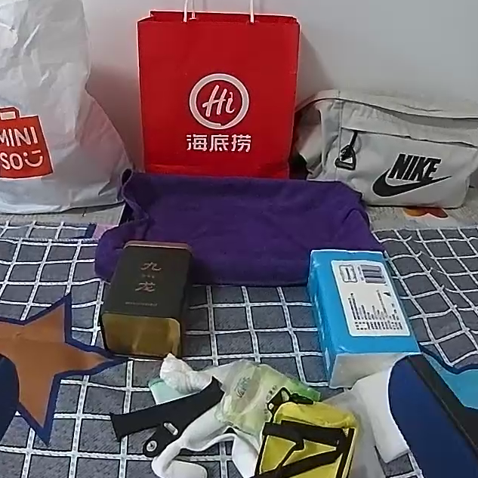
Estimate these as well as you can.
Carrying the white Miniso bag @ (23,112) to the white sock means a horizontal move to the right in the frame.
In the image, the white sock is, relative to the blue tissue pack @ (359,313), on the left.
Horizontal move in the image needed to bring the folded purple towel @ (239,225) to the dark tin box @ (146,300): left.
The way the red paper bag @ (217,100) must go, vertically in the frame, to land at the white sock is down.
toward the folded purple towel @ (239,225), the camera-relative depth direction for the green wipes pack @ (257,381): farther
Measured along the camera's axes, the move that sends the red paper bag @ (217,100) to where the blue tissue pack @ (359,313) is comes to 13.5 cm to the right, 27.0 cm down and 21.7 cm back.
